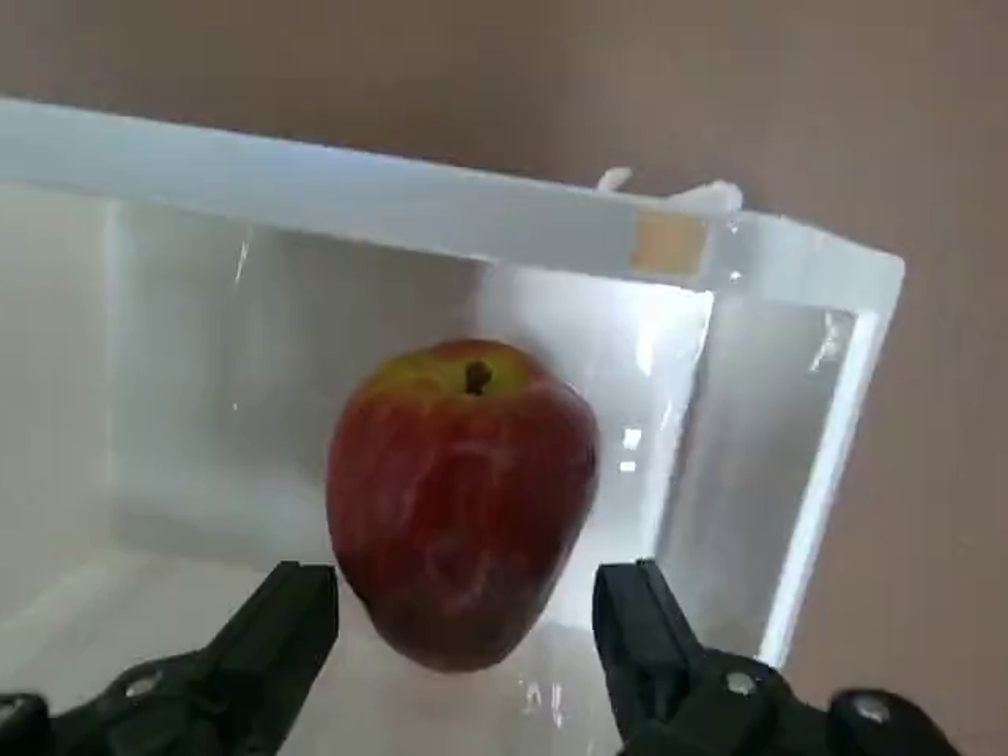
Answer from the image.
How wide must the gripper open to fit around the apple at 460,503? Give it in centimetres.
6.4
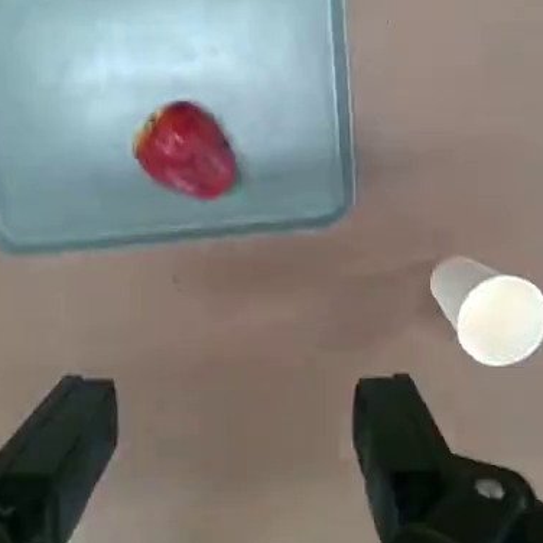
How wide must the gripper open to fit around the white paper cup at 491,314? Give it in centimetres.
7.4
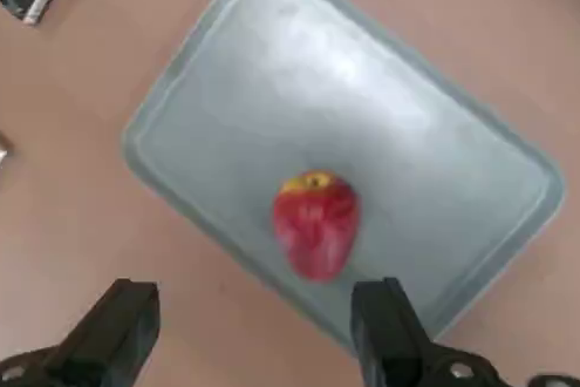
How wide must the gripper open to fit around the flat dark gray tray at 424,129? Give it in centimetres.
25.4
